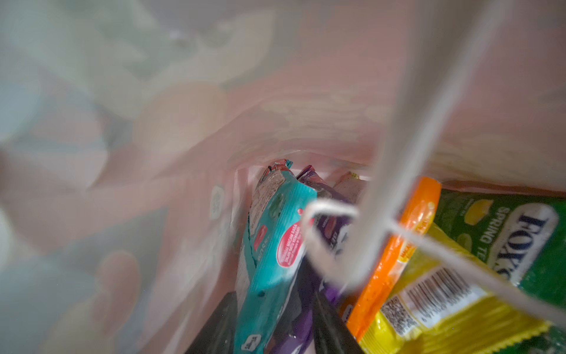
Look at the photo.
At what distance from the camera does point x=228, y=301 appear (centimetres)? Leave out the unit.
=> 8.4
Please compute the straight-line distance between point x=488, y=229 and point x=248, y=277. Use centimetres. Leave out the unit.
=> 14.9
what is distance of point x=253, y=239 to the camera
Use centimetres. Leave out the unit.
=> 13.7
Can you tell how far point x=248, y=277 is from the camera (centimetres)? Leave out the unit.
=> 11.7
